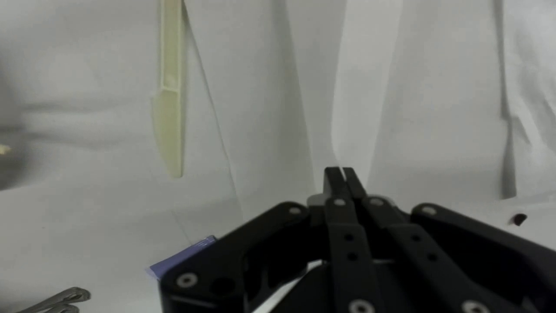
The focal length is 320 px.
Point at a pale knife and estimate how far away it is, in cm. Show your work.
Pixel: (170, 108)
Edges: (159, 88), (185, 89)
Size in pixels = √((185 - 159)² + (89 - 88)²) = 26 px
Physical size ≈ 1.6 cm
Distance = focal length × physical size / size in pixels = 320 × 1.6 / 26 = 19.7 cm
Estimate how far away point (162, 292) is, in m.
0.08
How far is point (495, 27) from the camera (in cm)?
16.9
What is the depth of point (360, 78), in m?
0.19
